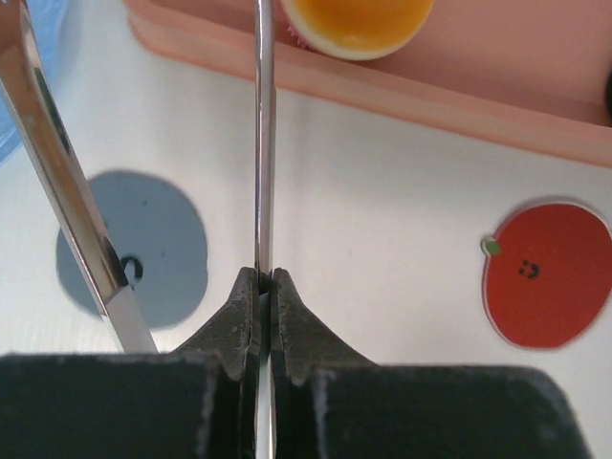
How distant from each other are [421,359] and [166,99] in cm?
20.4

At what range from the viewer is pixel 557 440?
0.032 meters

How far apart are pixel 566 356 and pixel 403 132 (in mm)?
168

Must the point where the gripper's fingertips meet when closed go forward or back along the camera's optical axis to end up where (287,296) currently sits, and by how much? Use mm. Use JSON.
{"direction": "back", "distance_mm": 37}

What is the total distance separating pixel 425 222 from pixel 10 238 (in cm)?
22.7

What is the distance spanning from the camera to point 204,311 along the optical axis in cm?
22.7

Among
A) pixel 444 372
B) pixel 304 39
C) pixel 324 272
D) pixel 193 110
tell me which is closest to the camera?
pixel 444 372

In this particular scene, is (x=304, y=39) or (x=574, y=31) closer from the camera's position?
(x=304, y=39)

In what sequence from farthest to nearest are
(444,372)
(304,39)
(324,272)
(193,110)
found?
(324,272)
(193,110)
(304,39)
(444,372)

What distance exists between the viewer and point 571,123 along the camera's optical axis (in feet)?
0.666

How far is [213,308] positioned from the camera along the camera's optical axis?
0.227 m

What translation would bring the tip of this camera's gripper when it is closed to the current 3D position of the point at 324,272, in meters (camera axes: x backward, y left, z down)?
(-0.085, -0.024, 0.007)

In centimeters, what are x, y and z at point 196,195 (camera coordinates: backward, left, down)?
(-21.9, 5.9, -1.8)

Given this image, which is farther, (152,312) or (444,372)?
(152,312)

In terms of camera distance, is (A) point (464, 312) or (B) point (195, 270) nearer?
(B) point (195, 270)

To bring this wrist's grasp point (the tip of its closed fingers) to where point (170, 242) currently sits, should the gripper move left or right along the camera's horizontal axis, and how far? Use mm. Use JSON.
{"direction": "left", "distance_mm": 59}

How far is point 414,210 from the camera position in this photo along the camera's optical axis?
0.775ft

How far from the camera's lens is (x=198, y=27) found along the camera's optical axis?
173 millimetres

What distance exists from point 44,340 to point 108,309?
128 mm

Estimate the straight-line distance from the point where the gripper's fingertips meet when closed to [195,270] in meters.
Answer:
0.088

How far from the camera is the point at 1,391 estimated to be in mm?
30

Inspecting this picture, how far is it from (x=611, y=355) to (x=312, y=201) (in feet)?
0.674

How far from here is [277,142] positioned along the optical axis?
0.726 feet

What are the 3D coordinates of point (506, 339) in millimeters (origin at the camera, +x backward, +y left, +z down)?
(-251, -117, 65)

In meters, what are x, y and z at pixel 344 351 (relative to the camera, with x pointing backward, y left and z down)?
(-0.080, -0.007, 0.023)

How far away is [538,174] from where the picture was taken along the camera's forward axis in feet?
0.798

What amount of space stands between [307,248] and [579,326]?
0.169m
